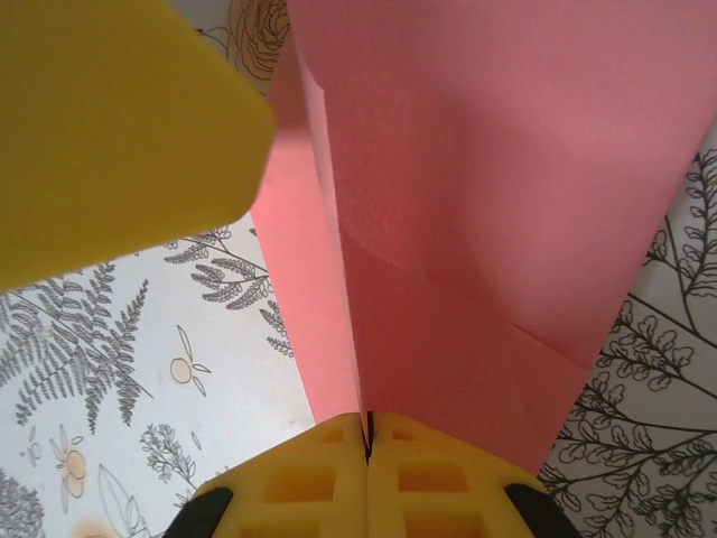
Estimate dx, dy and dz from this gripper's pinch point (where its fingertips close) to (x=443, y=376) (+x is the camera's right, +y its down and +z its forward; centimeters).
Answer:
(1.7, -1.2, 0.4)

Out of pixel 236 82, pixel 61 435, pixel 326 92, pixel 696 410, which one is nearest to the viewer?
pixel 236 82

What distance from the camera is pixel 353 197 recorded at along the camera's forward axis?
0.343ft

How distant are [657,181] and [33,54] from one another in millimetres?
91

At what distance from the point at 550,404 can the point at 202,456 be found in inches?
3.97

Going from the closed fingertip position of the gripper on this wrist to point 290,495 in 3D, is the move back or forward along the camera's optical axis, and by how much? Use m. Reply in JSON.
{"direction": "back", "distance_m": 0.021}

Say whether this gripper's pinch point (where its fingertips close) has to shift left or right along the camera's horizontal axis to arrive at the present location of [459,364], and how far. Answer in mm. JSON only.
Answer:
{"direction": "right", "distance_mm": 20}

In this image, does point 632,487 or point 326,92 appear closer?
point 632,487

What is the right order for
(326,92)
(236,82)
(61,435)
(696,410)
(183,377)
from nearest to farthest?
1. (236,82)
2. (696,410)
3. (326,92)
4. (183,377)
5. (61,435)

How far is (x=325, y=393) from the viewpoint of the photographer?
0.366 feet

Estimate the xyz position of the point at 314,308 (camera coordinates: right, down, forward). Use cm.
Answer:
(-1.2, 1.0, 11.2)

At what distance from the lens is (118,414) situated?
0.147 meters

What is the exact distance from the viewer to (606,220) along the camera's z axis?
82mm

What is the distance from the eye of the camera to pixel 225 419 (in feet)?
0.415

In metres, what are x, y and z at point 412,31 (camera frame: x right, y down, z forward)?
(0.011, -0.053, 0.097)

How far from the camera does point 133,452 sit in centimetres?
14.4

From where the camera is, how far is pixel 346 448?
0.074 m

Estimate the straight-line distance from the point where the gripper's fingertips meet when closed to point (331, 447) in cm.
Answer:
2.0

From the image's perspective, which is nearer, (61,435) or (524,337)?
(524,337)

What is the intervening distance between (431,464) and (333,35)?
9.7 centimetres

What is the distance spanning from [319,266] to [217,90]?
0.068 metres

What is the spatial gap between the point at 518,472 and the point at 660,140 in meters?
0.063

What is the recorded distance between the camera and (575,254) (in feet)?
0.278

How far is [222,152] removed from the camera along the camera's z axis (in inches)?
1.96

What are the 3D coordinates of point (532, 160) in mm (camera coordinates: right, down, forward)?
(34, -21, 87)

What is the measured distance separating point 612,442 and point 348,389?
0.058 meters

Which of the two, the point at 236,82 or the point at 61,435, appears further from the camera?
the point at 61,435
